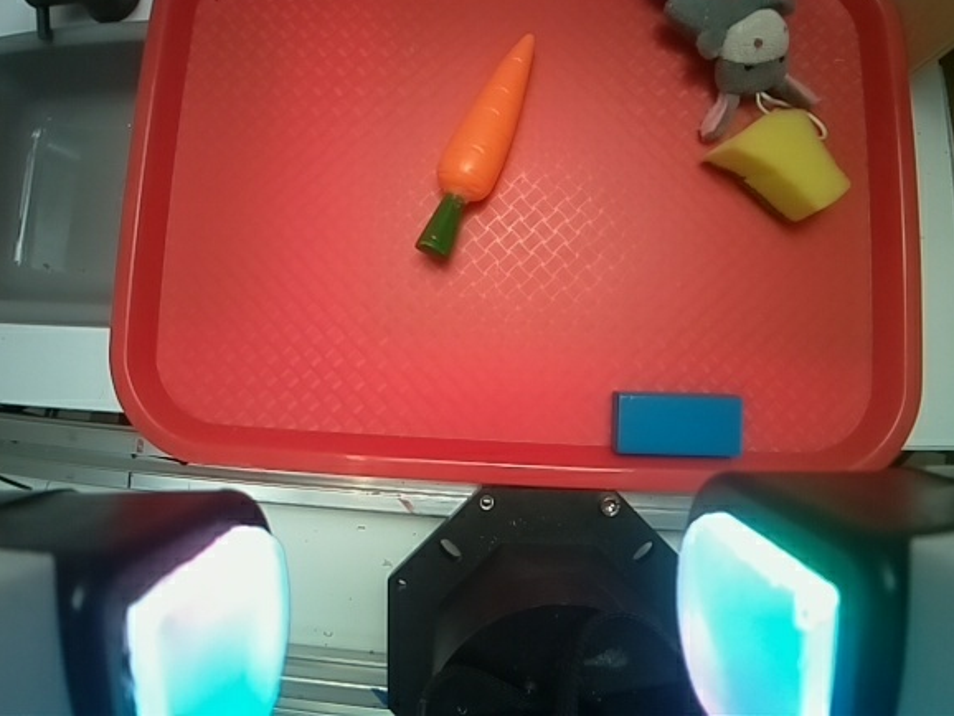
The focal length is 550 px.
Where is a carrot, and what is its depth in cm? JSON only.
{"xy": [481, 136], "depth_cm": 27.9}
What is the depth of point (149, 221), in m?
0.283
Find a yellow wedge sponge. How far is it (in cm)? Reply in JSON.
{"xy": [779, 170], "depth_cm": 26.8}
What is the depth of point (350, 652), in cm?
28.1
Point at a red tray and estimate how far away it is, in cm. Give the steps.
Pixel: (294, 320)
Edge pixels: (124, 207), (915, 207)
Size in the image = 915 − 124 = 791 px
True size ≈ 42.5 cm
Depth = focal length × true size ÷ size in the image = 550 × 42.5 ÷ 791 = 29.6 cm
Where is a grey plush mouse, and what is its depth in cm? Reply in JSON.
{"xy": [743, 38], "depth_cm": 26.4}
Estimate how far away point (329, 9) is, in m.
0.300
